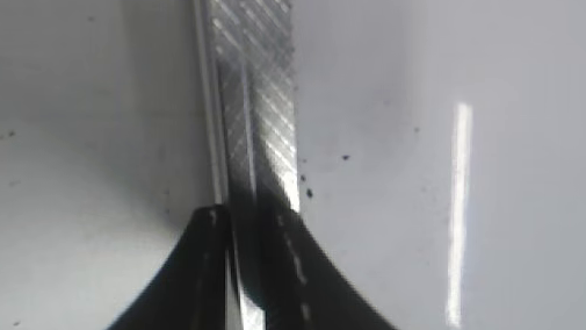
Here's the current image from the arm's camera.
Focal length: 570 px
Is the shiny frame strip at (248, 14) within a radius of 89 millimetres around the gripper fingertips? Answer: yes
